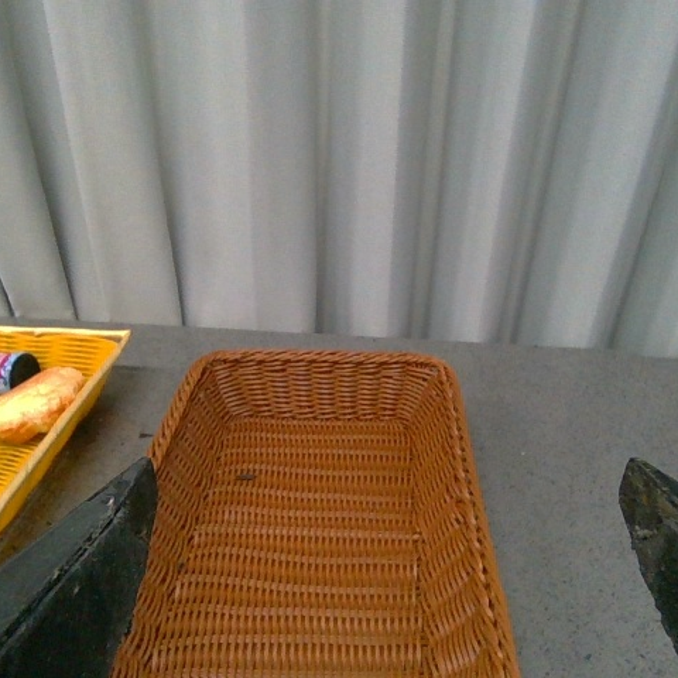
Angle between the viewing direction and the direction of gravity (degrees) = 61°
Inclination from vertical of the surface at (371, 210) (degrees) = 3°
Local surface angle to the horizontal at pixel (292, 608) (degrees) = 1°
